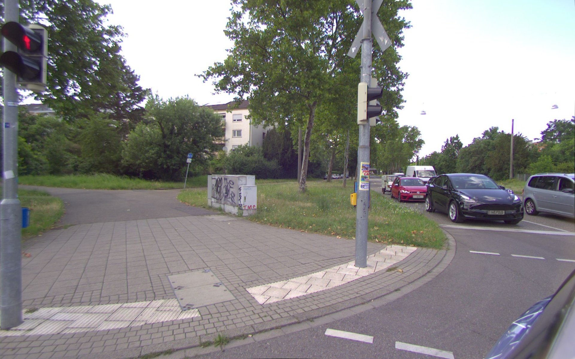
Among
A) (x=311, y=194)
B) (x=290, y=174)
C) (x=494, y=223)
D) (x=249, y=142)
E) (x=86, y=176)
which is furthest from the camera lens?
(x=290, y=174)

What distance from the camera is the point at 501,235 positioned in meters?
7.57

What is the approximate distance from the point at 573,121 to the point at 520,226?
6748 cm

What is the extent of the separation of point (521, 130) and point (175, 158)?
62.0 meters

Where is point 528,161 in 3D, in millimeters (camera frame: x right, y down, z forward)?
(42898, -2372, 52160)

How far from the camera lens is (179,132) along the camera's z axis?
30614 millimetres

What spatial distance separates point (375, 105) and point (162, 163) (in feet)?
93.7

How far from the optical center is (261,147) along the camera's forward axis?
5300cm

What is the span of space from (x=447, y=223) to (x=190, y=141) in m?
29.5

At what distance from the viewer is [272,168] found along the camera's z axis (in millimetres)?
48801

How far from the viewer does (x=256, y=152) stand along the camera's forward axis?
48026mm

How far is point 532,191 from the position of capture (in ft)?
38.9

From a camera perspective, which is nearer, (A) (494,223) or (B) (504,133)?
(A) (494,223)

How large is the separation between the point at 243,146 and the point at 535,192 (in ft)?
136

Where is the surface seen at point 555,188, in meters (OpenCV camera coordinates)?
(9.74, 0.43, 10.65)

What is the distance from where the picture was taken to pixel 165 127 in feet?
91.4

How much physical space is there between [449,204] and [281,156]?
41.4 metres

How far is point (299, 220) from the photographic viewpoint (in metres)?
8.60

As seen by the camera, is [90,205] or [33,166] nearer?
[90,205]

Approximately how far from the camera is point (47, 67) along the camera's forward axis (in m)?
2.98

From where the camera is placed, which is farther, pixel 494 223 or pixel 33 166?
pixel 33 166

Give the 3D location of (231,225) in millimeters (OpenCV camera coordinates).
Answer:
(-1509, 1391, 8642)

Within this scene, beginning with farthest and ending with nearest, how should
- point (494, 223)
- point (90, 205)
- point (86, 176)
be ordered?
point (86, 176)
point (90, 205)
point (494, 223)
